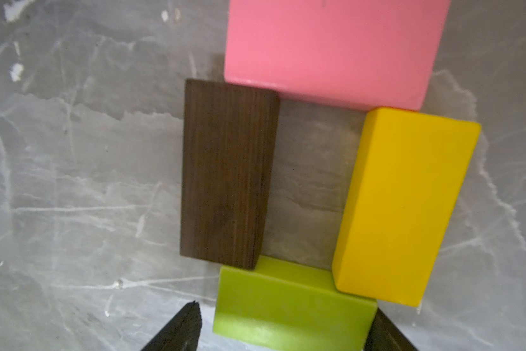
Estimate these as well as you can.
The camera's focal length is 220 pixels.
Prompt: How far apart are the fingertips and the green block in centimeters? Number only.
Response: 2.1

